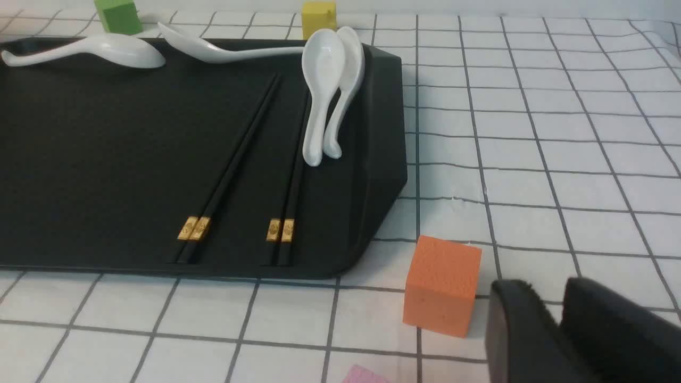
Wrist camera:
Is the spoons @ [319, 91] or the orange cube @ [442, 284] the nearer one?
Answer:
orange cube
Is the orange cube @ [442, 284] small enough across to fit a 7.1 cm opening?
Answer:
yes
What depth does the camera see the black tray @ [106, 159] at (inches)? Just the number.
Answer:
14.9
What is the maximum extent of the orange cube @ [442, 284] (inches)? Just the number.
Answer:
1.9
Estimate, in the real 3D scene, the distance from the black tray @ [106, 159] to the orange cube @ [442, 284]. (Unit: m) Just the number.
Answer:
0.284
